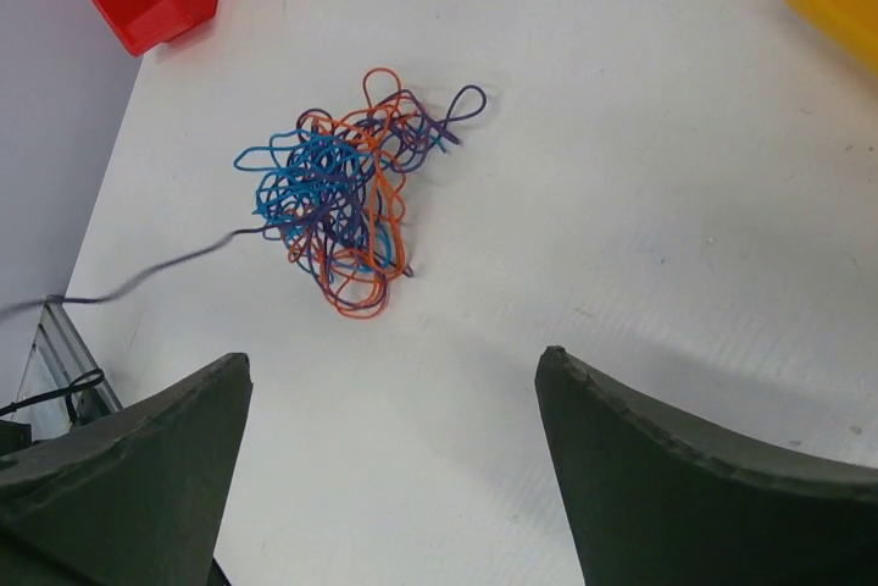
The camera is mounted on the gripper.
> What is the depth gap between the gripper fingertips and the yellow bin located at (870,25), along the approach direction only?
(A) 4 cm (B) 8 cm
B
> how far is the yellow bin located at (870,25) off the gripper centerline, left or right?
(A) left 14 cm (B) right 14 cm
B
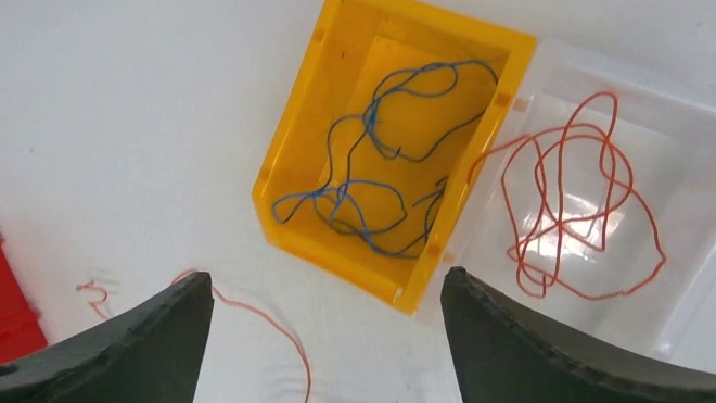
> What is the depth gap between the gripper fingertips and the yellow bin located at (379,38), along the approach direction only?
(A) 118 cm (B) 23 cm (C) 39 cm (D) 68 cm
B
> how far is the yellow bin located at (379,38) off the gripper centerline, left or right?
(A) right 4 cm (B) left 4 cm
A
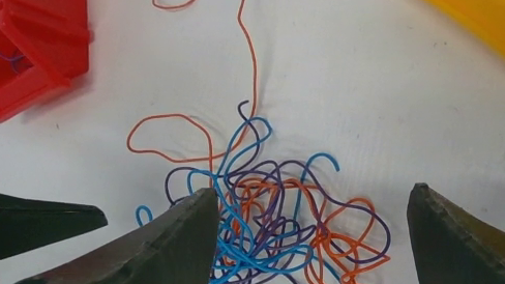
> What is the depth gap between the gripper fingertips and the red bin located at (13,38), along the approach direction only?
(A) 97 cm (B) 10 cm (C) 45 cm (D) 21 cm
D
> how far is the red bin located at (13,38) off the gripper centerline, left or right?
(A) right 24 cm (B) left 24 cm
B
